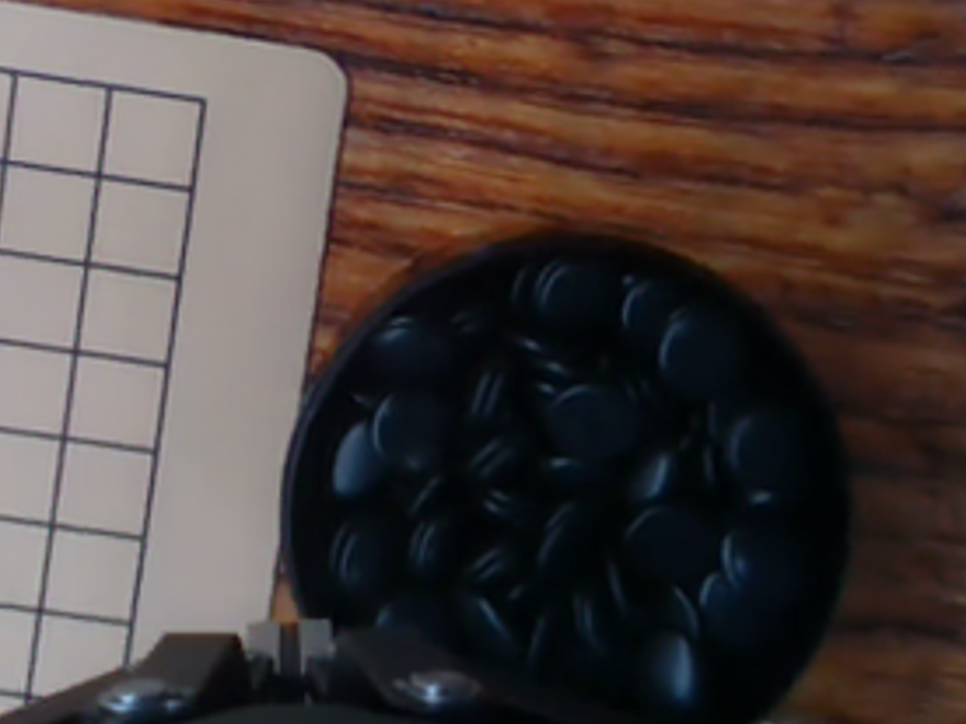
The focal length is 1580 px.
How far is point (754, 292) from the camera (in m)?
0.398
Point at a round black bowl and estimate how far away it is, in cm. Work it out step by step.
Location: (568, 498)
Edges: (321, 385), (848, 539)
Size in pixels = sqrt((848 - 321)^2 + (539 - 385)^2) = 549 px
Actual size ≈ 12.5 cm
Depth = focal length * actual size / size in pixels = 1580 * 12.5 / 549 = 36.0 cm
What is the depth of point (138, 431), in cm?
40.0
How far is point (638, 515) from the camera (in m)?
0.366
